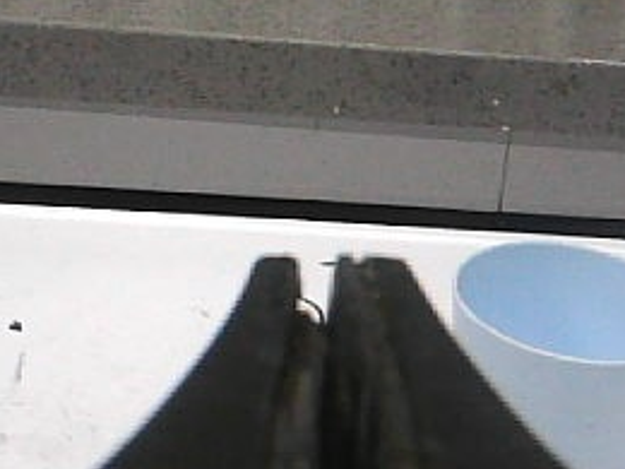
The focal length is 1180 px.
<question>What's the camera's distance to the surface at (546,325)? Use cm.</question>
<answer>42.7 centimetres</answer>
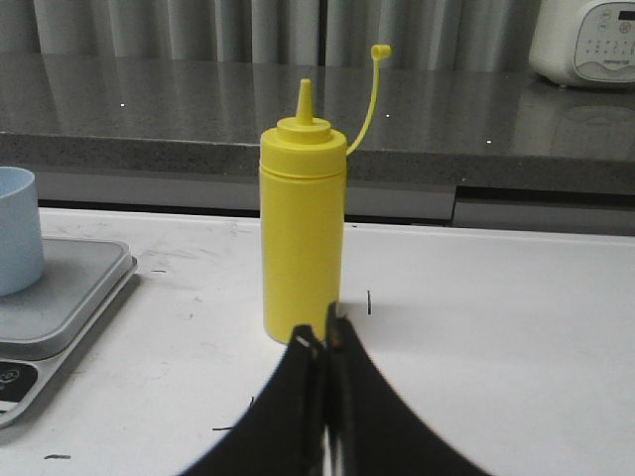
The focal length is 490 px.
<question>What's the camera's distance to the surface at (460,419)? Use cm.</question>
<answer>32.9 centimetres</answer>
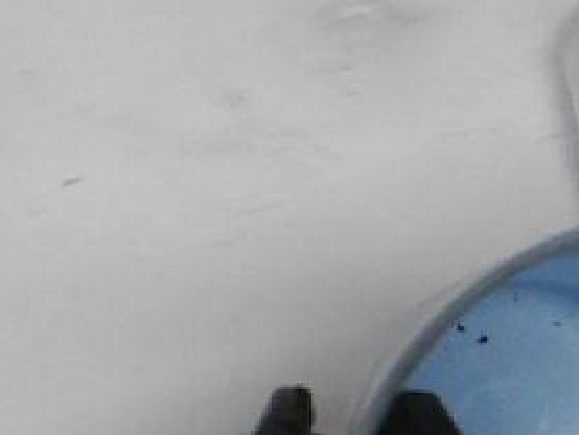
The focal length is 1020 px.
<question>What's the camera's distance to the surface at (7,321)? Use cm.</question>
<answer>28.2 centimetres</answer>
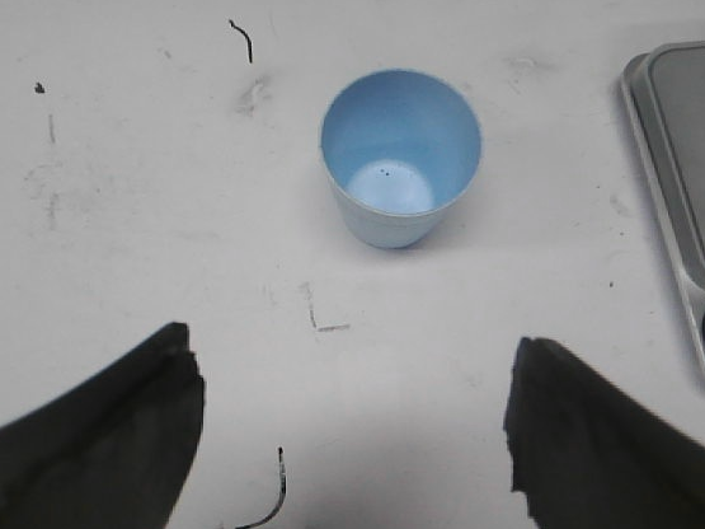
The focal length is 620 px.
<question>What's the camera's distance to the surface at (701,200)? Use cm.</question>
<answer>32.5 centimetres</answer>
